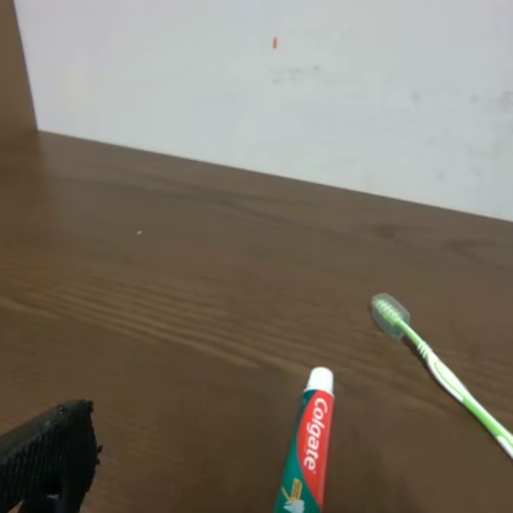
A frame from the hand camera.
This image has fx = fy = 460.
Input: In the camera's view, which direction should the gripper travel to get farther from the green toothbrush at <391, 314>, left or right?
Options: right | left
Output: left
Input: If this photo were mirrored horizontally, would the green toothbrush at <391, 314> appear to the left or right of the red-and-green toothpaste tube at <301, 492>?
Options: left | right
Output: left
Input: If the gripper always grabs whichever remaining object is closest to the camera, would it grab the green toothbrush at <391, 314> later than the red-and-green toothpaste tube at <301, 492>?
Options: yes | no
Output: yes
